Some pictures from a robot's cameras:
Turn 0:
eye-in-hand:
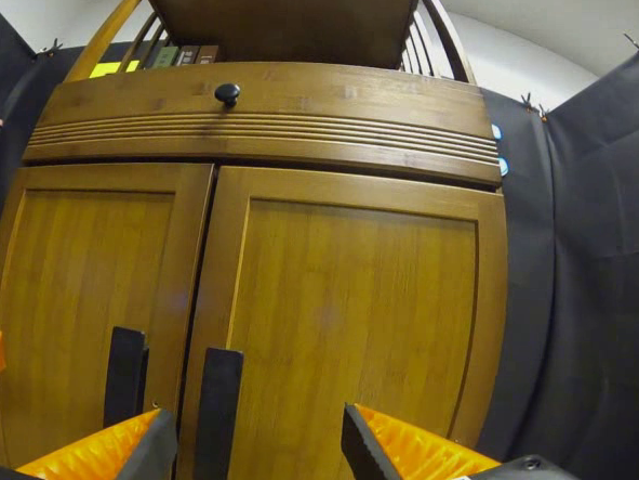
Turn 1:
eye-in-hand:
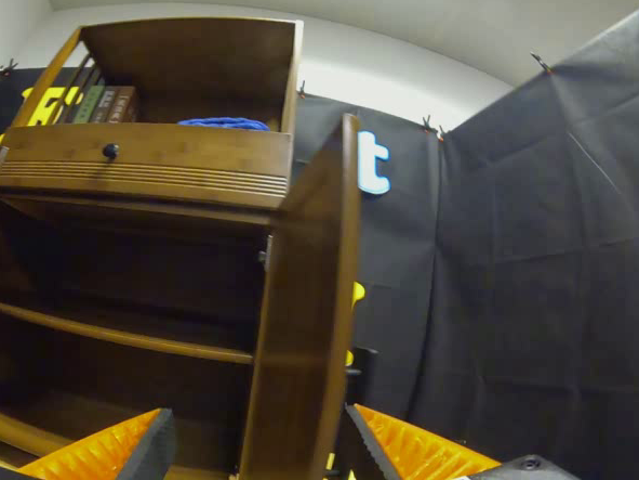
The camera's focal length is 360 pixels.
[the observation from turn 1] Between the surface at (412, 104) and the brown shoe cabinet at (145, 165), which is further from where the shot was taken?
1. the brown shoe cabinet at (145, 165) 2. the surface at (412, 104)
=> 2.
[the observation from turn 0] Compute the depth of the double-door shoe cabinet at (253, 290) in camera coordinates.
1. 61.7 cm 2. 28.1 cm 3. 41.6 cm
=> 2.
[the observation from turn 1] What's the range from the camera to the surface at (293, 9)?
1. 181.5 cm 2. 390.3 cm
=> 1.
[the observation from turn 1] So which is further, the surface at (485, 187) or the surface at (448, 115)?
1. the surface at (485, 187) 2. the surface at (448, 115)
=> 2.
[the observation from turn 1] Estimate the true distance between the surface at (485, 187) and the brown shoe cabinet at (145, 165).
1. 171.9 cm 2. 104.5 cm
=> 2.
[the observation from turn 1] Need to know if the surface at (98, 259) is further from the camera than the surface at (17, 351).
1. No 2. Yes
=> 2.
